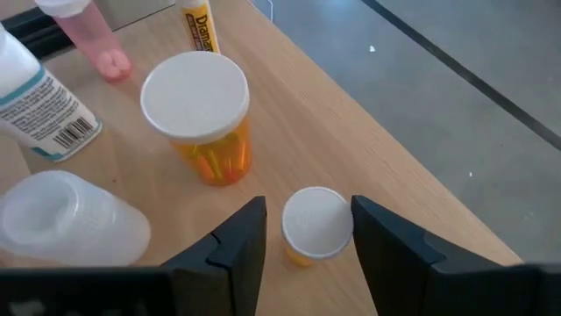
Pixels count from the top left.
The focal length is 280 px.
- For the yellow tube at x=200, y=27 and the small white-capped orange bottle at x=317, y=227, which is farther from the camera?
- the yellow tube
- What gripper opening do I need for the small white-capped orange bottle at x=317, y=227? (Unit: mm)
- approx. 25 millimeters
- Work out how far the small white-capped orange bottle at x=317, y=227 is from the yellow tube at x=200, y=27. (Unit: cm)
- approx. 13.7 centimeters
